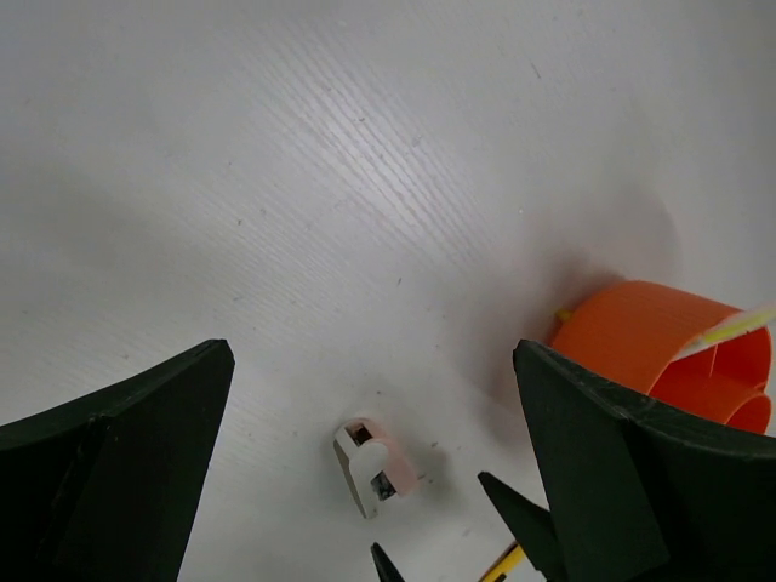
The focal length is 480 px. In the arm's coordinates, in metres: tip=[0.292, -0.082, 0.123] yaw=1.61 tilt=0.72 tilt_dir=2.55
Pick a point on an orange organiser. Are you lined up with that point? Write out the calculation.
Orange organiser: pixel (628, 332)
Where the gripper would land if lowered straight down: (279, 267)
Offset right in the image ≈ 0.201 m
Offset up in the image ≈ -0.055 m
Image right, in the arm's axes = (cos(yaw), sin(yaw)) = (cos(1.61), sin(1.61)) = (-0.039, 0.999)
Image up, in the arm's axes = (-sin(yaw), cos(yaw)) = (-0.999, -0.039)
Move = offset right · image right + offset up · image up = 0.201 · (-0.039, 0.999) + (-0.055) · (-0.999, -0.039) = (0.047, 0.203) m
New position = tip + move = (0.292, -0.082) + (0.047, 0.203) = (0.339, 0.121) m
Distance to move = √(0.047² + 0.203²) = 0.208 m
Lined up (within 0.02 m)? 0.208 ≥ 0.02, so no
